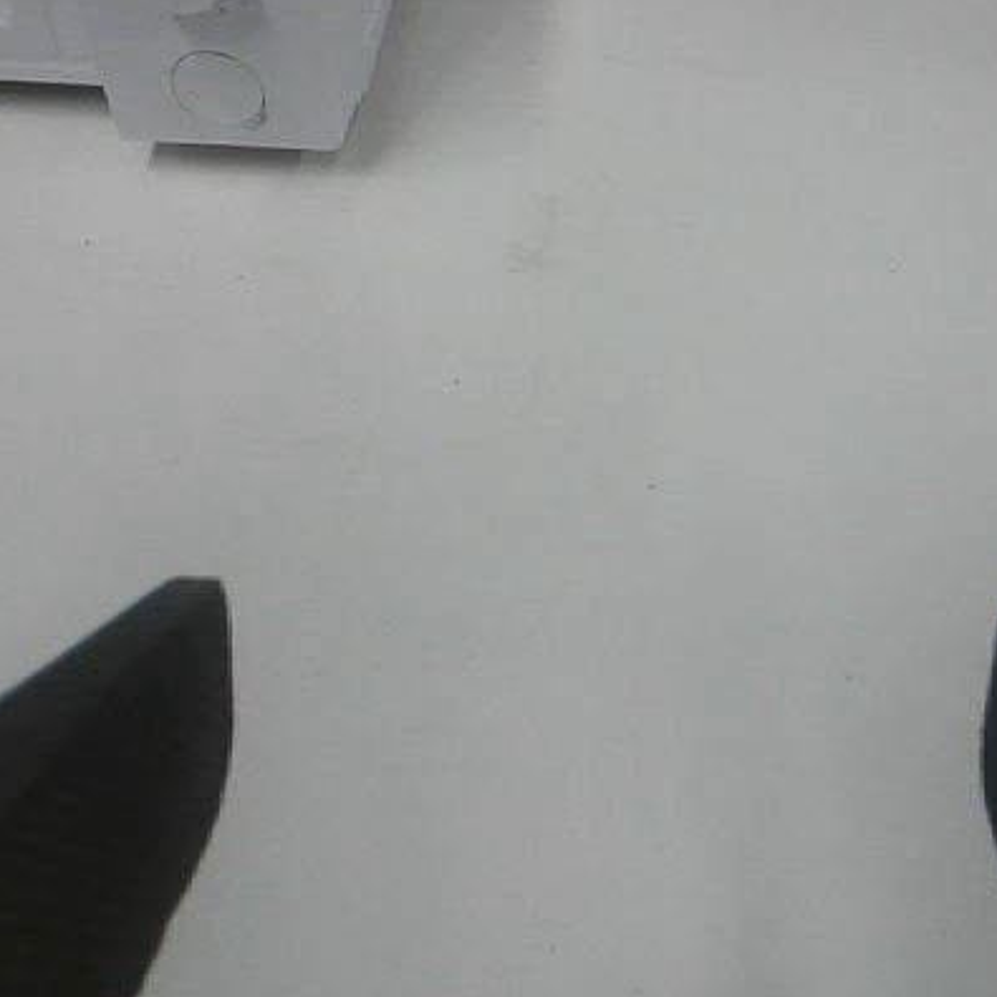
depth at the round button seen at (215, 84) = 20 in
